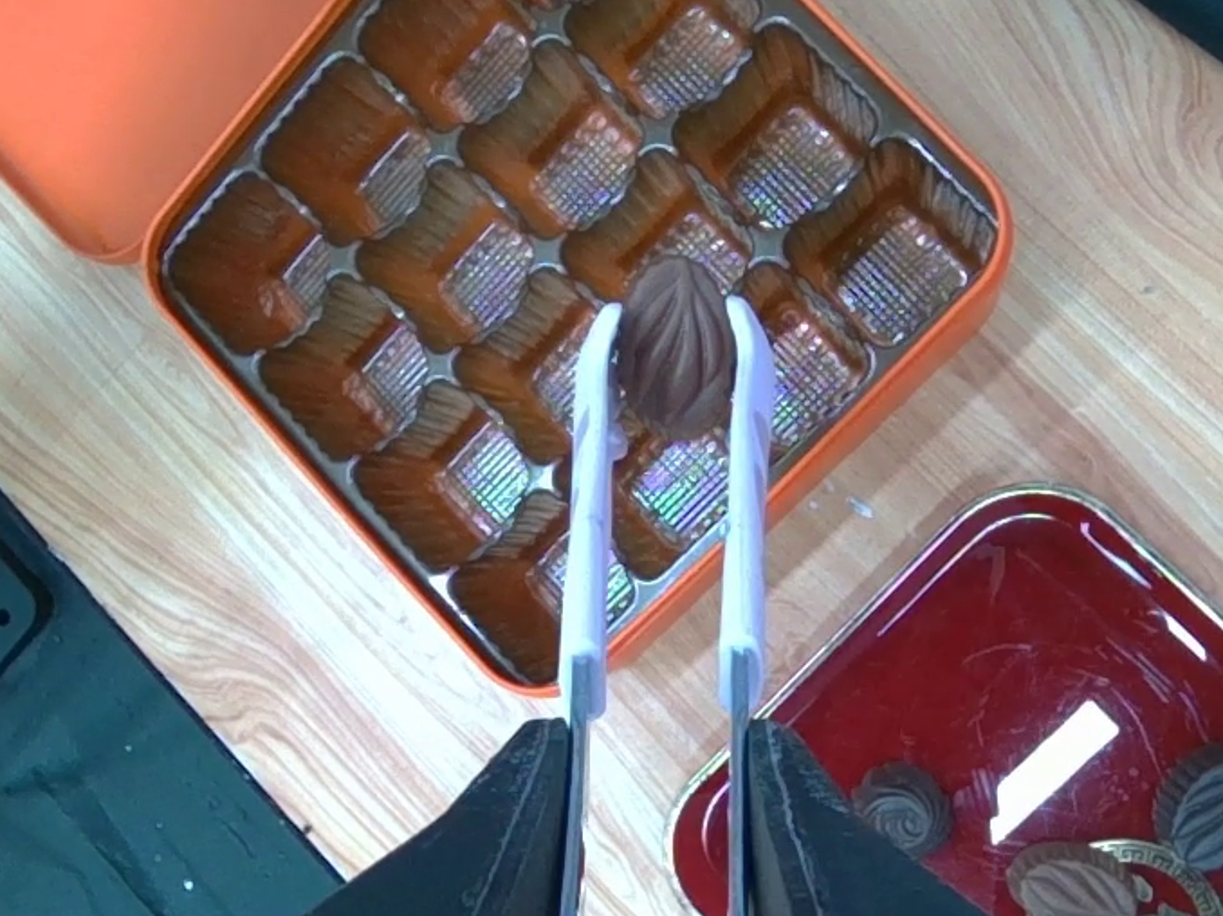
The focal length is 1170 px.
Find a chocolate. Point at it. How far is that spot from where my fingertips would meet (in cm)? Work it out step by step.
Where the fingertips would meet: at (645, 743), depth: about 14.9 cm
Chocolate: at (910, 790), depth: about 33.9 cm
Ahead = object depth - fingertip depth = 33.9 - 14.9 = 19.0 cm
Right of the fingertips: about 7.6 cm
Down from the fingertips: about 3.6 cm
Distance = sqrt(ahead^2 + right^2 + down^2) = sqrt(19.0^2 + 7.6^2 + 3.6^2) = 20.8 cm
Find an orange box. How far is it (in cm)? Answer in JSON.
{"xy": [388, 150], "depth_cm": 33.6}
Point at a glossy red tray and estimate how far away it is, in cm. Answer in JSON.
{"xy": [1038, 669], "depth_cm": 33.9}
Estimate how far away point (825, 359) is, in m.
0.331
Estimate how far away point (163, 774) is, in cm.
41.0
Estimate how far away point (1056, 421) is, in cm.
33.5
